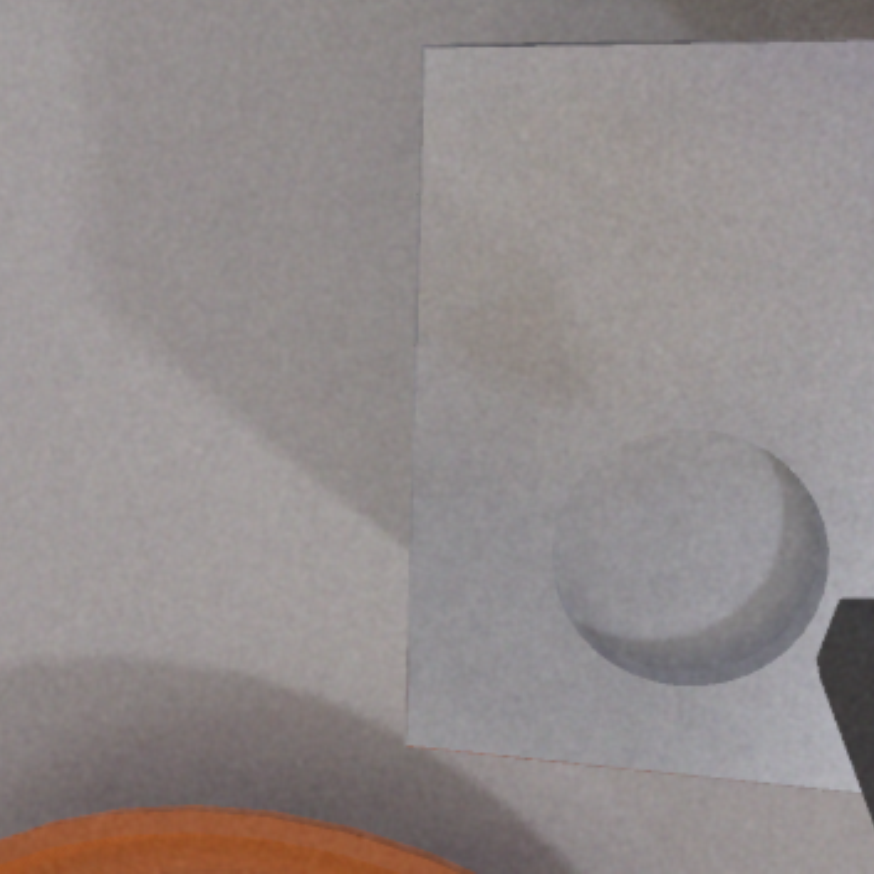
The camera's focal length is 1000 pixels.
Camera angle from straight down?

12°.

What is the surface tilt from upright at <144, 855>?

60°.

